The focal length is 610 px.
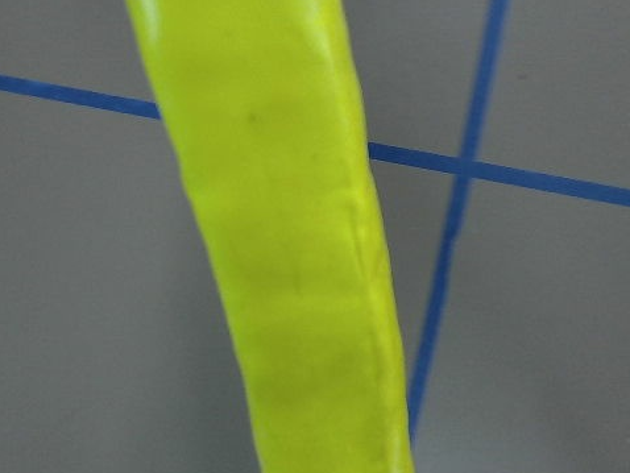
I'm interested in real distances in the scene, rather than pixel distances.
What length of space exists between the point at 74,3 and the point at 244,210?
1.010 ft

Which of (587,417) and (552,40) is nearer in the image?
(552,40)

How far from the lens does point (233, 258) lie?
0.121 m

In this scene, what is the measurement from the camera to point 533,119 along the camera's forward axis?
1.162 feet

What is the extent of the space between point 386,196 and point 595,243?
0.127m

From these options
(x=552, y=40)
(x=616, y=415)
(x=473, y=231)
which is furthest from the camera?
(x=616, y=415)

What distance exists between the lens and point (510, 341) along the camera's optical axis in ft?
1.298

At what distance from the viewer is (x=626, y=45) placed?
33.8cm

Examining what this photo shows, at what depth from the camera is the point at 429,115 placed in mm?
359

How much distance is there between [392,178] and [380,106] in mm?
45

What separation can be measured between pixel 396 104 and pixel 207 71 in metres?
0.262

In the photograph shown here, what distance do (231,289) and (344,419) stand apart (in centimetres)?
3.6

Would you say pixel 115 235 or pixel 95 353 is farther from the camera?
pixel 95 353

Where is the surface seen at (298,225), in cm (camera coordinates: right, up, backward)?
(-0.3, 0.2, -11.7)

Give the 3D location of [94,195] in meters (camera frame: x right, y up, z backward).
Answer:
(-0.145, 0.027, -0.394)

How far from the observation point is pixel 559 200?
367mm

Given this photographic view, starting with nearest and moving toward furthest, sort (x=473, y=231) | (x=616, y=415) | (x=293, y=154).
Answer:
1. (x=293, y=154)
2. (x=473, y=231)
3. (x=616, y=415)

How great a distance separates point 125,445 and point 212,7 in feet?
1.346

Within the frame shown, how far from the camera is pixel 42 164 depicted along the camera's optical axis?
0.391 meters

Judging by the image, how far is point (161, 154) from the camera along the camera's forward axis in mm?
382

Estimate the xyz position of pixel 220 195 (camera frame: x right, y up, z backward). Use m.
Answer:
(-0.018, 0.008, -0.118)

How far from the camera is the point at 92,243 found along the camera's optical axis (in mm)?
404

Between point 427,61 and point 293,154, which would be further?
point 427,61
